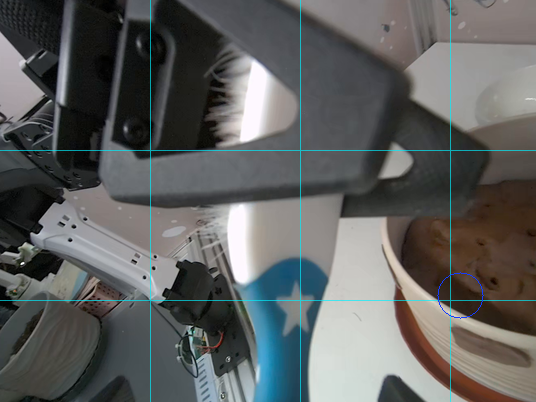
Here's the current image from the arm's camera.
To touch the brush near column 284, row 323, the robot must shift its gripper 1 cm right, 4 cm up and 1 cm back.
